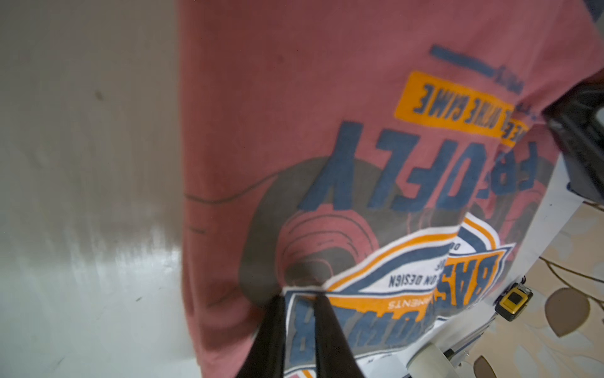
- Has the surface at (x=409, y=118) got more than 30 mm of space between it and the camera?
1: No
2: Yes
- 2: Yes
- Has the surface at (x=164, y=205) got more than 49 mm of space between it and the camera?
1: No
2: Yes
- 2: Yes
- Has the surface at (x=103, y=125) got more than 27 mm of space between it and the camera?
1: Yes
2: No
- 1: Yes
- Has the surface at (x=364, y=130) got more than 27 mm of space between it and the camera?
1: Yes
2: No
- 1: Yes
- Has the surface at (x=310, y=326) got more than 45 mm of space between it and the camera?
1: Yes
2: No
- 1: Yes
- Has the surface at (x=105, y=244) got more than 120 mm of space between it and the camera?
1: No
2: Yes
- 1: No
- For the log: distance between the surface at (x=105, y=244) and the surface at (x=409, y=118)?
1: 473 mm
2: 293 mm
3: 113 mm
4: 182 mm
- 3: 113 mm
